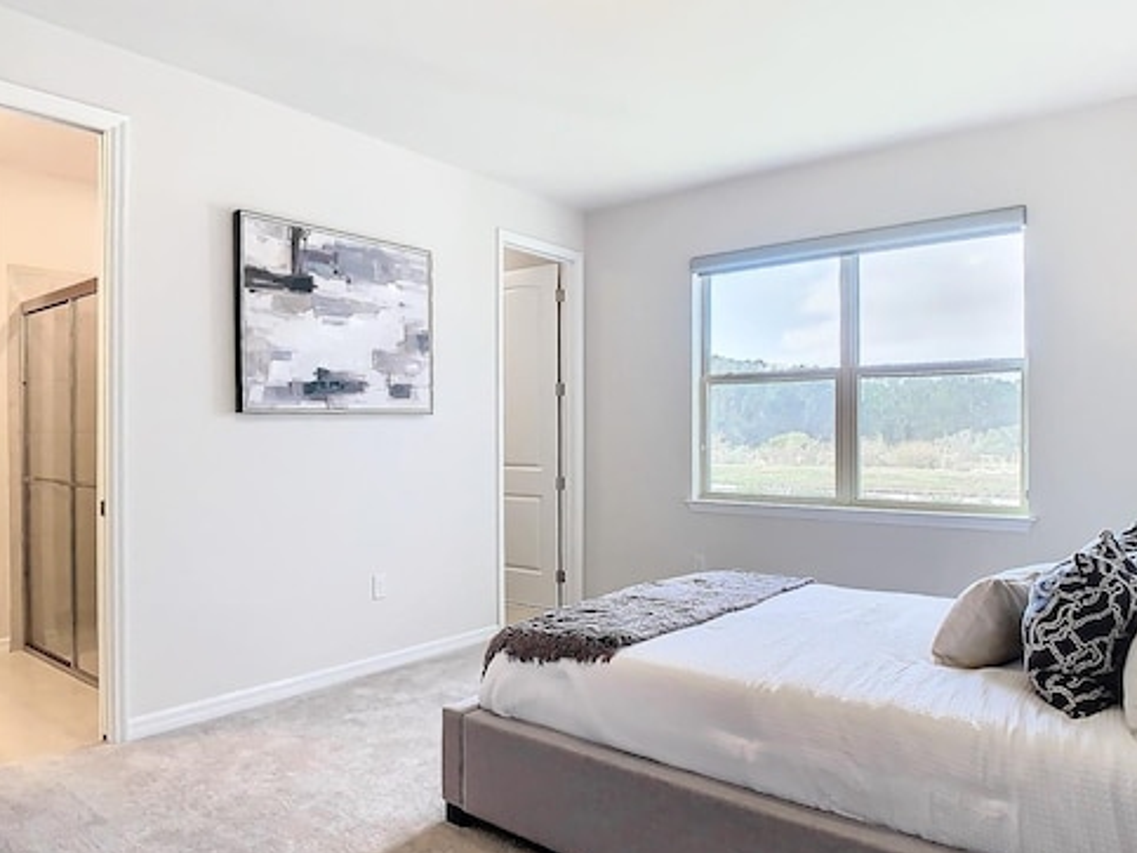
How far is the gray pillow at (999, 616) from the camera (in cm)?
197.1
